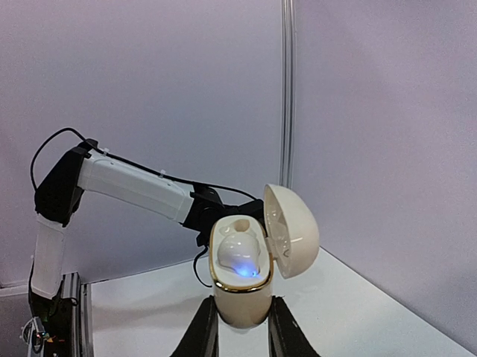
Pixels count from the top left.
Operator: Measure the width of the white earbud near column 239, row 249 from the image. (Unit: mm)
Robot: 14 millimeters
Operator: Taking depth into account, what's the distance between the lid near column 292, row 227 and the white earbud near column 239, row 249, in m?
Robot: 0.02 meters
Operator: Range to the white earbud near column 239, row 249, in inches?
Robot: 3 inches
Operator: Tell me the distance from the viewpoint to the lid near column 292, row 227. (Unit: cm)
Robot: 8 centimeters
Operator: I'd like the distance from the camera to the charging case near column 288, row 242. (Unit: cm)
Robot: 8 centimeters
